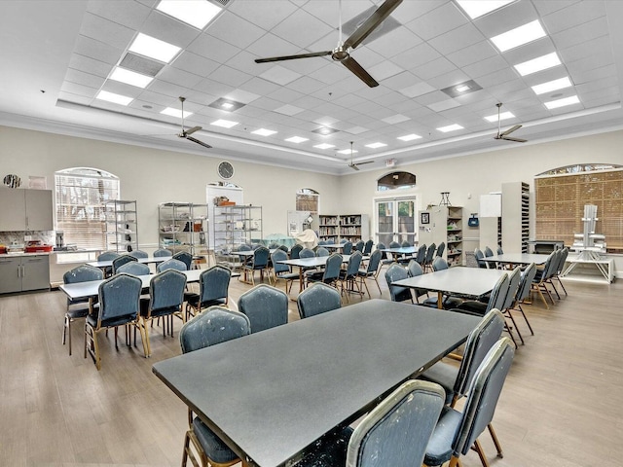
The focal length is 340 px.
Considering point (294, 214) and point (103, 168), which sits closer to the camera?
point (103, 168)

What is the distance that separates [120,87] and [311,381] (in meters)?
6.04

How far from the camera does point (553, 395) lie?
2.69 m

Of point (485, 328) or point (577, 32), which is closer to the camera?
point (485, 328)

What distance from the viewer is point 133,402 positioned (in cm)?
264

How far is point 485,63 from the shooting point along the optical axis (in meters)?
4.91

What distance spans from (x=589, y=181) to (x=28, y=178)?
495 inches

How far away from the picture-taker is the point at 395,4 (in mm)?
2451

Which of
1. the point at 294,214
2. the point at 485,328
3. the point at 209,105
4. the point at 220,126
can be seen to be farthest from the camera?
the point at 294,214

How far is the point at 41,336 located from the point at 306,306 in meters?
3.79

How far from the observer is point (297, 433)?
103cm

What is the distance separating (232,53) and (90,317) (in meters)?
3.68

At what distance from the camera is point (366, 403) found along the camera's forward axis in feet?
3.93

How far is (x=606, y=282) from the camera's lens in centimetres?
727

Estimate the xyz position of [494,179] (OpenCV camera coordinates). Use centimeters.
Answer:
(518, -153, 951)

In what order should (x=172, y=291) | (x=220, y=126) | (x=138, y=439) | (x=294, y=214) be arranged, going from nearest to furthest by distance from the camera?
1. (x=138, y=439)
2. (x=172, y=291)
3. (x=220, y=126)
4. (x=294, y=214)

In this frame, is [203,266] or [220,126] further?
[203,266]

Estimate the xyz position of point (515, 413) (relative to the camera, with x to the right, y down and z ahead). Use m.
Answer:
(1.49, 1.31, 2.46)

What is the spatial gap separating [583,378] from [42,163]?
31.3ft

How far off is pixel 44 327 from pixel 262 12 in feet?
16.1

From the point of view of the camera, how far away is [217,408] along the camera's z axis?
1.19 meters

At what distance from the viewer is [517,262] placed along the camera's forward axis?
571 centimetres

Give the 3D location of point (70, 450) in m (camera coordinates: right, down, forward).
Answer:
(-1.49, 1.35, 2.09)
